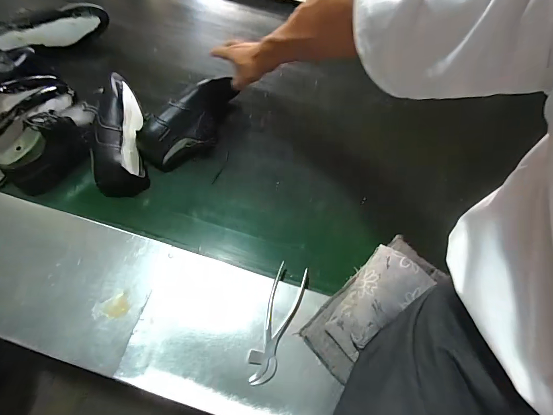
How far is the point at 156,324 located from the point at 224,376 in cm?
13.9

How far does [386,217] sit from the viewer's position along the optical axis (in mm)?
625

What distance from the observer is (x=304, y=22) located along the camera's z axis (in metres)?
0.411

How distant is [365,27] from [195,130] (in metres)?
0.439

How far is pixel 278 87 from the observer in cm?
78.8

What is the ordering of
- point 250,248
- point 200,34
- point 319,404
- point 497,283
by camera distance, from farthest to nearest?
point 200,34, point 250,248, point 319,404, point 497,283

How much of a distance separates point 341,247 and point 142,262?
0.368 metres

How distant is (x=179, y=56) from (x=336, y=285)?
0.682 metres

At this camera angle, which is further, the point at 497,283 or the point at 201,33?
the point at 201,33

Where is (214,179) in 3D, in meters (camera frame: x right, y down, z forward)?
(-0.132, -0.059, 0.679)

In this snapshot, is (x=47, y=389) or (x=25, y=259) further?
(x=47, y=389)

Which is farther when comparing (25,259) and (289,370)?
(25,259)

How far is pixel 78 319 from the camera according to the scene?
529 millimetres

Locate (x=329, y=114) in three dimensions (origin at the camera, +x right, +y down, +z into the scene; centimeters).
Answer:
(12.3, -21.8, 74.9)

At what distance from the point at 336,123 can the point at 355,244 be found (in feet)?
0.944

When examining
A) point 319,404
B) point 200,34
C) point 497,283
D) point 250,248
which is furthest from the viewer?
point 200,34

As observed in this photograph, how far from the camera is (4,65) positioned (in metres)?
0.728

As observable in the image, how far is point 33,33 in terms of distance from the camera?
2.552ft

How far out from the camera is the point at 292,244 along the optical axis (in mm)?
629

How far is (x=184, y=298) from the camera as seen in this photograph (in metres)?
0.555

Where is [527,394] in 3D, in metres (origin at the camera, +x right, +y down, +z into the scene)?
(0.219, 0.163, 0.281)

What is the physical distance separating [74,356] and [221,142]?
475 mm

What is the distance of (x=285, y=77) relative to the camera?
2.579ft
